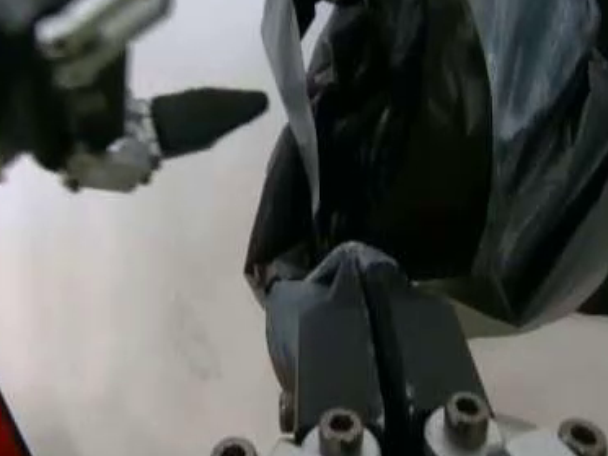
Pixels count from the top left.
Q1. How far off is the spot at pixel (x=233, y=46) from whoever took this picture?
a. 296.9 centimetres b. 48.0 centimetres c. 161.7 centimetres d. 88.1 centimetres
A1. b. 48.0 centimetres

Q2. If I'm looking through this camera, how far away is the spot at pixel (x=59, y=132)?
a. 19.9 centimetres b. 11.4 centimetres c. 6.5 centimetres d. 3.7 centimetres
A2. a. 19.9 centimetres

Q3. If I'm looking through this camera, how far away is the spot at pixel (x=150, y=359)?
a. 64.7 centimetres b. 129.2 centimetres c. 257.8 centimetres
A3. a. 64.7 centimetres

Q4. Please give distance of the spot at pixel (x=233, y=46) from the spot at pixel (x=59, y=132).
a. 29.8 centimetres b. 16.6 centimetres c. 53.4 centimetres d. 95.8 centimetres
A4. a. 29.8 centimetres

Q5. what depth is the spot at pixel (x=139, y=383) at
a. 126.6 centimetres b. 67.1 centimetres
A5. b. 67.1 centimetres

Q6. Depth of the spot at pixel (x=103, y=305) from the viewer?
a. 98.5 centimetres b. 65.5 centimetres
A6. b. 65.5 centimetres

